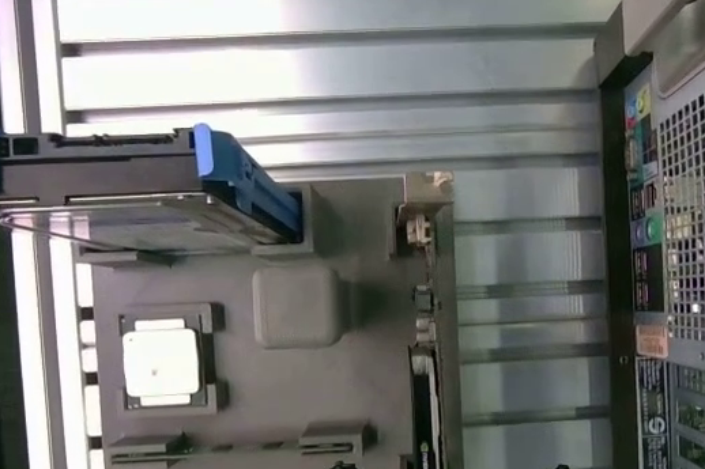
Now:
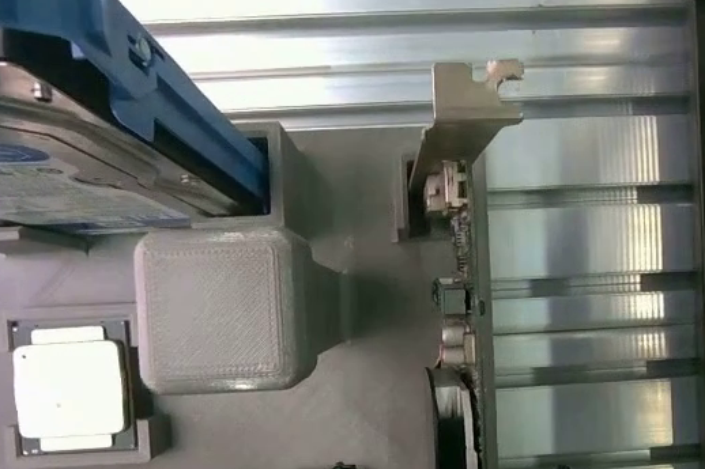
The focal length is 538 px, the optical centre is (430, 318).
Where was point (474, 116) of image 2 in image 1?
[428, 200]
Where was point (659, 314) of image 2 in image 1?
[579, 310]
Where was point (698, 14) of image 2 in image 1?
[602, 97]
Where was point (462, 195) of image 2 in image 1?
[427, 235]
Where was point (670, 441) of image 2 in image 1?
[587, 402]
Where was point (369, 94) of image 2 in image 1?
[370, 153]
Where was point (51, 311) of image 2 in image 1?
[146, 308]
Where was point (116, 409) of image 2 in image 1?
[193, 377]
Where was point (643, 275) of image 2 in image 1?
[568, 282]
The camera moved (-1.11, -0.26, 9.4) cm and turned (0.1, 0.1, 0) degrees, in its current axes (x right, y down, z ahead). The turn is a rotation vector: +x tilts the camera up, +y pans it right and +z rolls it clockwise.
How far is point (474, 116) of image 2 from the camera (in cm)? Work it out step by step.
In image 1: (428, 200)
Lens distortion: small
Without the rotation = (428, 200) rotated by (-0.1, -0.1, 0) degrees = (427, 201)
Shift in y = 201 − 116 = 85 px
Pixels from centre = 201 − 318 = -117 px
Depth = (focal length × move down − pixels from centre × move ahead) / shift = (538 × (-0.26) − (-117) × 9.4) / 85 = (-139.88 − (-1099.8)) / 85 = 959.92 / 85 = 11.3 cm
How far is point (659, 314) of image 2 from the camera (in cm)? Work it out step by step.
In image 1: (579, 310)
Lens distortion: small
Without the rotation = (579, 310) rotated by (-0.1, -0.1, 0) degrees = (578, 311)
Shift in x = 578 − 659 = -81 px
Pixels from centre = 578 − 430 = 148 px
Depth = (focal length × move right − pixels from centre × move ahead) / shift = (538 × (-1.11) − 148 × 9.4) / (-81) = (-597.18 − 1391.2) / (-81) = -1988.38 / (-81) = 24.5 cm
